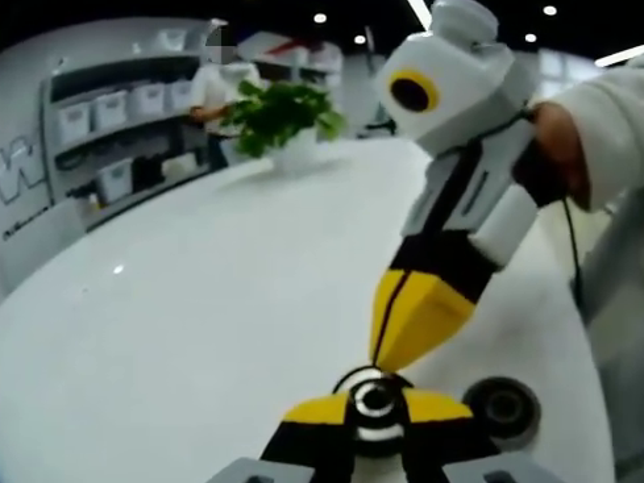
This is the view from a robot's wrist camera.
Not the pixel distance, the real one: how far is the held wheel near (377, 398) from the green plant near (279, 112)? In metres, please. 0.73 m
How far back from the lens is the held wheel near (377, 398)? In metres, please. 0.11 m
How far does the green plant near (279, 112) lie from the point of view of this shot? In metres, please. 0.69 m
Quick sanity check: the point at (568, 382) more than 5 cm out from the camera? yep
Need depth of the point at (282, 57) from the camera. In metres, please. 3.04 m
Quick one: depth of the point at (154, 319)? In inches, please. 9 in
